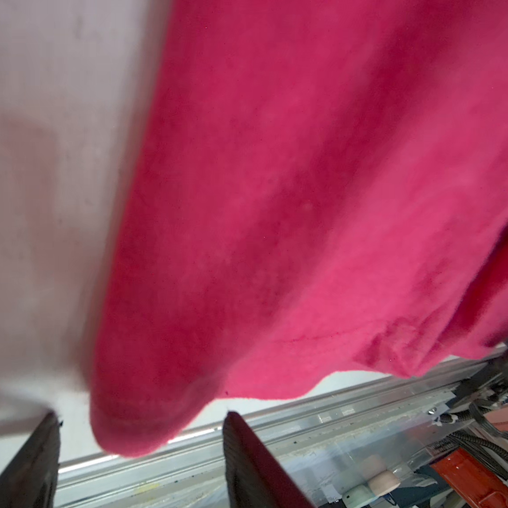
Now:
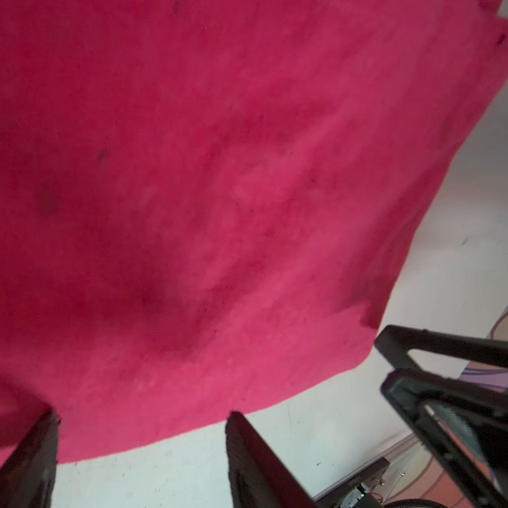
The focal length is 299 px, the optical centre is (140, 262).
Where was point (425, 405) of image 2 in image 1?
moved
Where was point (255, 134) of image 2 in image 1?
moved
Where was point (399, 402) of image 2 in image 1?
moved
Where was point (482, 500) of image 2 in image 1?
moved
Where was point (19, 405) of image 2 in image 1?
moved
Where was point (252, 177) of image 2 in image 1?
moved
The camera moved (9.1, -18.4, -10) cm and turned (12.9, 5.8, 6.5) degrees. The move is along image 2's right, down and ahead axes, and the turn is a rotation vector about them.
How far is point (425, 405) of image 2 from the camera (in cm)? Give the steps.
In image 1: it moved, so can't triangulate
Estimated depth: about 13.8 cm
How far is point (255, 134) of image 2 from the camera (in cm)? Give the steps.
In image 1: it moved, so can't triangulate
Estimated depth: about 8.5 cm
